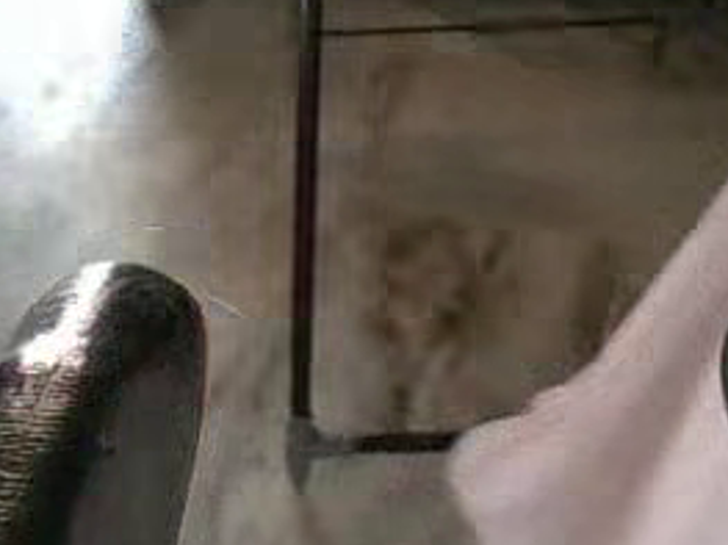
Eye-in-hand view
<question>Camera distance of the drying rack seen at (308, 26)? I need it in centimeters. Digits only.</question>
<answer>78.2</answer>
<question>Which is further into the scene, the spot at pixel (178, 466) or the spot at pixel (48, 84)?</question>
<answer>spot at pixel (48, 84)</answer>
<question>Distance of the spot at pixel (341, 327) from the lens? I need it in centimeters. Digits only.</question>
<answer>99.9</answer>
<question>Quick one: depth of the spot at pixel (178, 192)? I need it in centimeters. Digits only.</question>
<answer>112.0</answer>
<question>Depth of the spot at pixel (134, 236) from the viewer? I need it in centimeters. Digits only.</question>
<answer>107.0</answer>
<question>So how far away from us is the spot at pixel (123, 208) in this picture? I need it in centimeters. Digits only.</question>
<answer>109.3</answer>
